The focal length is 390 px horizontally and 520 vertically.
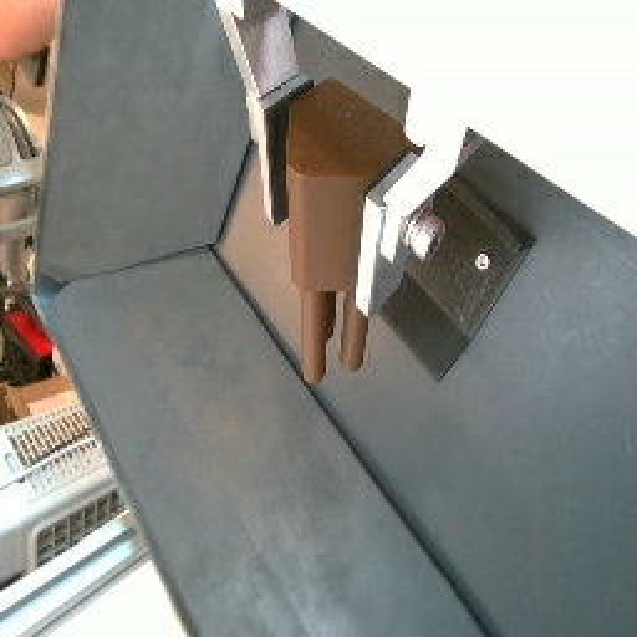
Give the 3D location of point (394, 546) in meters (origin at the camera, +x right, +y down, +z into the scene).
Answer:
(0.080, 0.165, 0.372)

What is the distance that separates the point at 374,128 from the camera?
123 millimetres

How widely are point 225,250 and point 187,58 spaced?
0.168m

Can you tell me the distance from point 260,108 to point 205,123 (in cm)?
34.0

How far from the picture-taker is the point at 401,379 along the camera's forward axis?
0.374 meters

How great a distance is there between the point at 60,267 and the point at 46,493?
886 millimetres

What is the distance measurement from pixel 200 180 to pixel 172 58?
0.330 feet

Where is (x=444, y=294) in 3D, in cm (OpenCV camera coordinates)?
(11.4, -1.5, 33.3)

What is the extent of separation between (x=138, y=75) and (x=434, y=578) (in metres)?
0.482

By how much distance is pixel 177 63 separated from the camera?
1.330 feet

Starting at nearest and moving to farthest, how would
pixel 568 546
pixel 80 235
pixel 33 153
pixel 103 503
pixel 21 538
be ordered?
pixel 568 546
pixel 80 235
pixel 21 538
pixel 103 503
pixel 33 153

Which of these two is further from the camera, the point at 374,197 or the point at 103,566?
the point at 103,566

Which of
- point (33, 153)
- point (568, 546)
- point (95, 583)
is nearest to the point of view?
point (568, 546)

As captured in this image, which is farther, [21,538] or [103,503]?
[103,503]

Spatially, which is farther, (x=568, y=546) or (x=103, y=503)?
(x=103, y=503)

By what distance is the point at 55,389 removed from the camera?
2124 mm

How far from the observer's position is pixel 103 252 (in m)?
0.496

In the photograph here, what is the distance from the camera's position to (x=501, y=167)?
30.3cm

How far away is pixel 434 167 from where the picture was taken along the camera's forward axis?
9.2cm

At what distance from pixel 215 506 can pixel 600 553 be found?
0.338 meters

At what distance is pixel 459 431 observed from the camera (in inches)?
13.65

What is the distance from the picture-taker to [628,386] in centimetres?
27.1

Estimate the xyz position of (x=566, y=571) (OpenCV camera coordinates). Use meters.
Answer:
(0.204, 0.152, 0.308)
